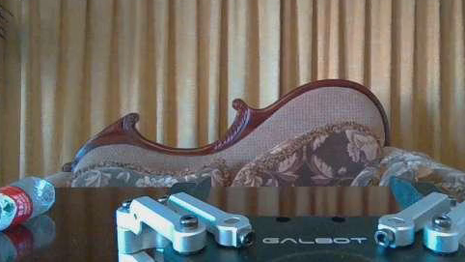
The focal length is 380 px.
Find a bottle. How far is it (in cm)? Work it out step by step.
Position in the image: (10, 205)
Endpoints: (6, 187), (20, 222)
Size in the image = sqrt((20 - 6)**2 + (222 - 187)**2) = 38 px
Real size ~ 5.8 cm
Depth = focal length * real size / size in the image = 380 * 5.8 / 38 = 58.0 cm
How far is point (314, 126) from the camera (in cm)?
194.7
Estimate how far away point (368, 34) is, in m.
2.636
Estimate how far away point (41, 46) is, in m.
2.443
